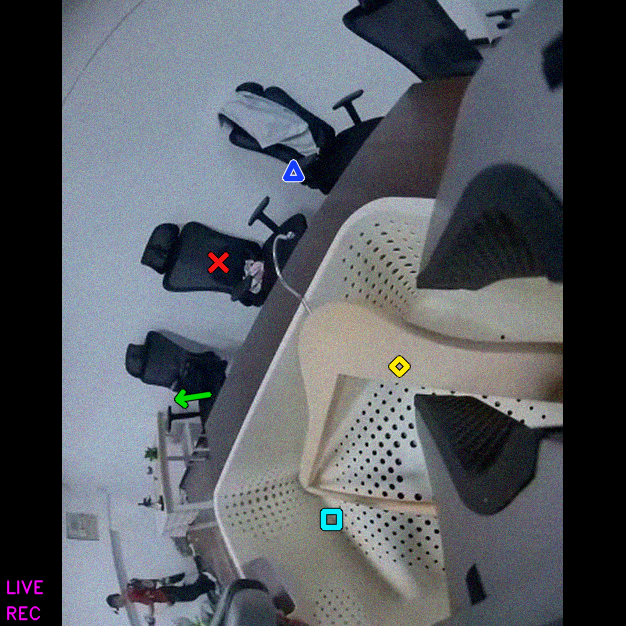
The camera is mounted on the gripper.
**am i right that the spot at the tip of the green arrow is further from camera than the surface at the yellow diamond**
yep

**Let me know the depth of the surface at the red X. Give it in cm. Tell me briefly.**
Its depth is about 132.1cm.

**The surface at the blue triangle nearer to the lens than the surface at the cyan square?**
nope

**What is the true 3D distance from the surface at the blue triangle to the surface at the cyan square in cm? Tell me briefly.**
approx 142.4cm

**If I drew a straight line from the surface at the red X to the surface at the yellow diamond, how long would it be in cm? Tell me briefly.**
Roughly 144.2cm in a straight line.

